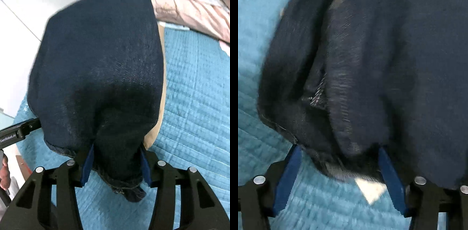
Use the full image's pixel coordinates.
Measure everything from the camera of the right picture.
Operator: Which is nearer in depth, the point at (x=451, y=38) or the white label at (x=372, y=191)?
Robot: The point at (x=451, y=38).
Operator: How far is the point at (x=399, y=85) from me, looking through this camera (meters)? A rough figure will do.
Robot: 0.12 m.
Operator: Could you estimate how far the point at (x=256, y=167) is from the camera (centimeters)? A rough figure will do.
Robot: 14 cm.
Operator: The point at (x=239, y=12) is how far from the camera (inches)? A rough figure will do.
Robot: 7 in.
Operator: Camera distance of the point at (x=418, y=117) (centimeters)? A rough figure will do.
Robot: 12 cm.
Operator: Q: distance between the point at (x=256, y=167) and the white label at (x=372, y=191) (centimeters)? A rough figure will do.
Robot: 12 cm.
